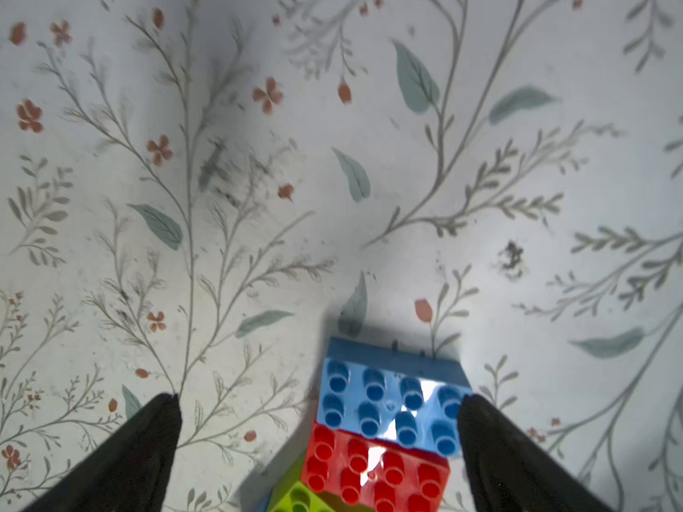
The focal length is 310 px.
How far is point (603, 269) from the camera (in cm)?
13.5
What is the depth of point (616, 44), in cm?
12.3
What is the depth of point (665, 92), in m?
0.122
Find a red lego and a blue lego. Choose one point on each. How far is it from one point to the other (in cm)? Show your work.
Red lego: at (393, 478), depth ≈ 14.2 cm
Blue lego: at (393, 395), depth ≈ 14.0 cm
Offset across the image ≈ 3.7 cm
Depth offset = 14.2 − 14.0 = 0.2 cm
Total distance = √(offset across the image² + depth offset²) = √(3.7² + 0.2²) = 3.7 cm
